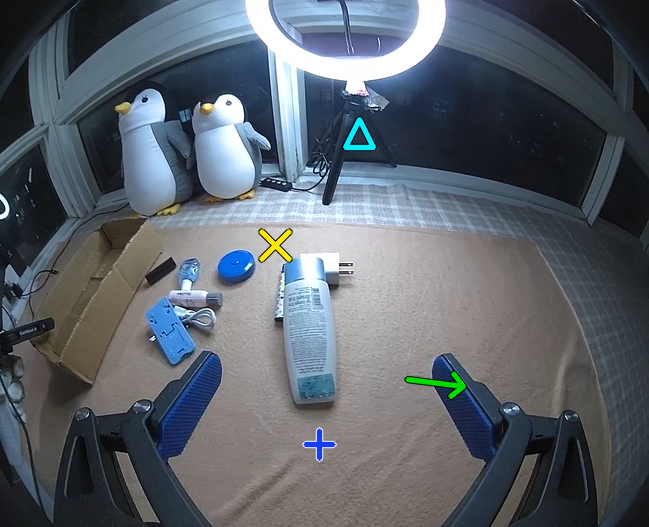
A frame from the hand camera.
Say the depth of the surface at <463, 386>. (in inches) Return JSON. {"answer_in": 3.1}
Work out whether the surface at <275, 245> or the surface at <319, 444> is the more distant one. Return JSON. {"answer": "surface at <275, 245>"}
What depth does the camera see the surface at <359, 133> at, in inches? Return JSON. {"answer_in": 17.7}
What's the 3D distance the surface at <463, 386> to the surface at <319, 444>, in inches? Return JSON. {"answer_in": 6.1}
